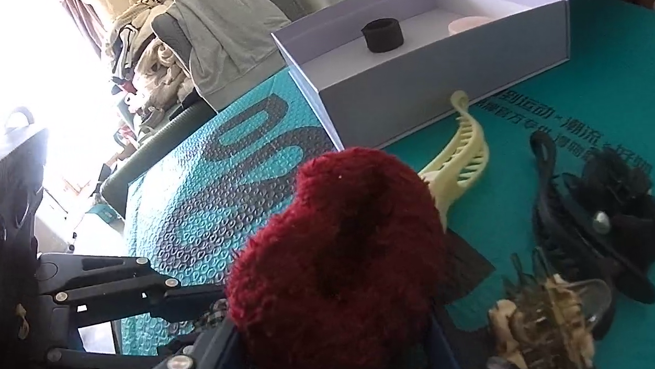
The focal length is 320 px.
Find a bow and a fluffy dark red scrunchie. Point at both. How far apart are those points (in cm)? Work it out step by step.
Bow: at (601, 213), depth ≈ 11.1 cm
Fluffy dark red scrunchie: at (339, 271), depth ≈ 10.4 cm
Offset across the image ≈ 12.3 cm
Depth offset = 11.1 - 10.4 = 0.7 cm
Distance = √(offset across the image² + depth offset²) = √(12.3² + 0.7²) = 12.3 cm
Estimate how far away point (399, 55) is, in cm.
17.5
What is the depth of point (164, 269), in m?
0.228
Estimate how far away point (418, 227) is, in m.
0.108
